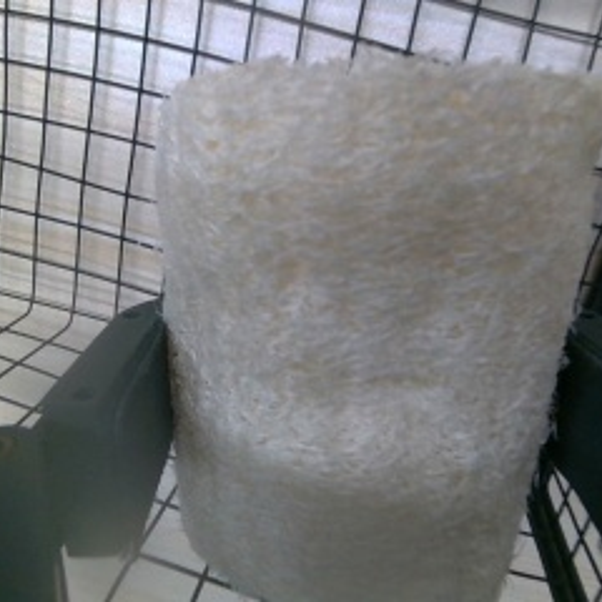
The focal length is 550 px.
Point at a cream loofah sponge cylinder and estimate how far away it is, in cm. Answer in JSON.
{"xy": [374, 181], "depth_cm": 5.8}
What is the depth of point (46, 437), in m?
0.064
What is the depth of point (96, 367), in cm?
7.4
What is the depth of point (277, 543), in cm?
7.8
